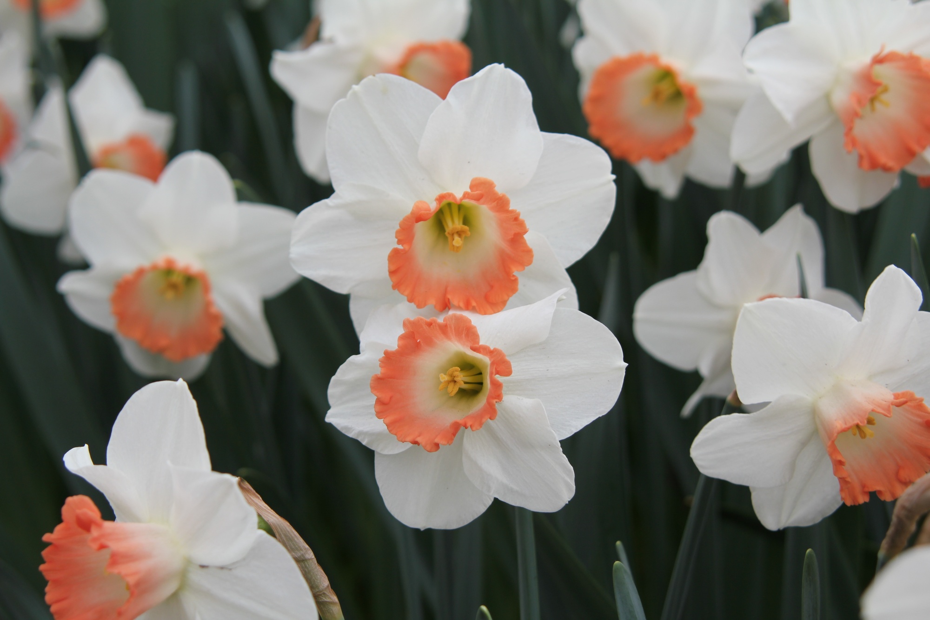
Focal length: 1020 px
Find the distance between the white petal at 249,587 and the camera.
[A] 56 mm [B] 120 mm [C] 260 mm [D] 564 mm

C

